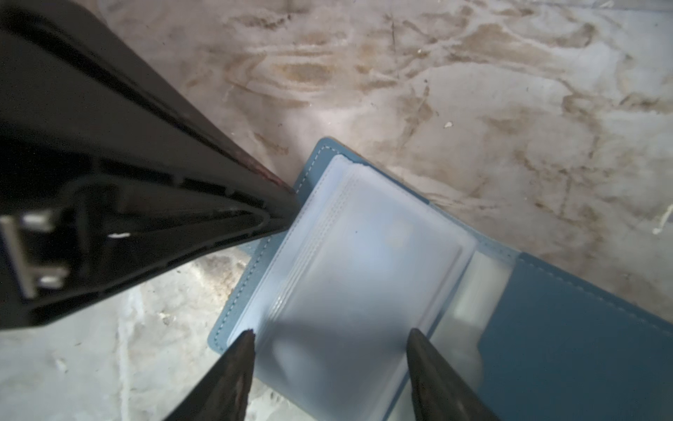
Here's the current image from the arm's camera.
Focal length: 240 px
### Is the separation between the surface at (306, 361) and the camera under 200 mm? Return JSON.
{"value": true}

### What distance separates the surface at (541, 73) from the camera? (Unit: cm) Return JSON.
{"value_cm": 11.4}

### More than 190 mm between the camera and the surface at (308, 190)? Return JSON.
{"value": false}

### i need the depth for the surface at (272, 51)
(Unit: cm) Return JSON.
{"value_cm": 11.4}

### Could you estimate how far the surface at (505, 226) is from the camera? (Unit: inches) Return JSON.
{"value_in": 4.4}

